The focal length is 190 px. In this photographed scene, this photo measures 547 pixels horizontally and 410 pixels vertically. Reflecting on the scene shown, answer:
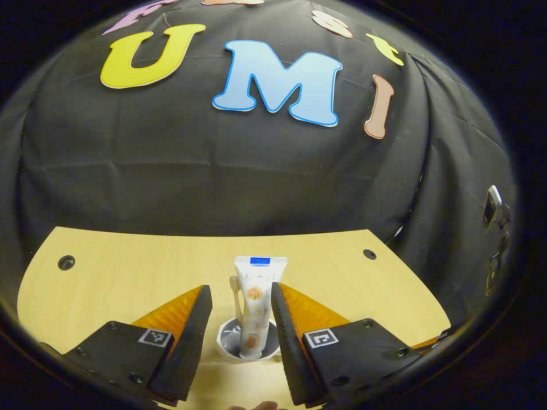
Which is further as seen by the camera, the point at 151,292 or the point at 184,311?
the point at 151,292

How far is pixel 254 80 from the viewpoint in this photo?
0.447 metres

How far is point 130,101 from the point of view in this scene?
0.342 meters

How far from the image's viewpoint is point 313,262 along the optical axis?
45.1 cm

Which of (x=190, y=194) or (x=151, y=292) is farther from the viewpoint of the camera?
(x=190, y=194)

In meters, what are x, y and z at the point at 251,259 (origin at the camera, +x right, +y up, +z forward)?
(-0.021, -0.065, 0.180)

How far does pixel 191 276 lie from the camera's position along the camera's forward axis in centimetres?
31.5

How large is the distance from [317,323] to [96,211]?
751 mm

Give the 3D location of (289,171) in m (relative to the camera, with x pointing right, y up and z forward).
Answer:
(0.055, 0.129, 0.600)

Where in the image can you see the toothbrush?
(235, 290)

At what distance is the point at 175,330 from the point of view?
6.6 cm

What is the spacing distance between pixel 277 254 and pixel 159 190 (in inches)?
16.83

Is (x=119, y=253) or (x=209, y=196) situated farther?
(x=209, y=196)

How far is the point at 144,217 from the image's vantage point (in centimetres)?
50.8

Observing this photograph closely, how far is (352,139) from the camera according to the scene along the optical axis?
0.610 metres

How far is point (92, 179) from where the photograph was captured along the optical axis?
37.6 cm

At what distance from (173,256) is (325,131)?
63.6cm

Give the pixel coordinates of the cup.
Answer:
(230,344)

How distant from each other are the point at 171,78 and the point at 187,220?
1.845 feet

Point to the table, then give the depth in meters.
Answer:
(130, 273), 0.258 meters
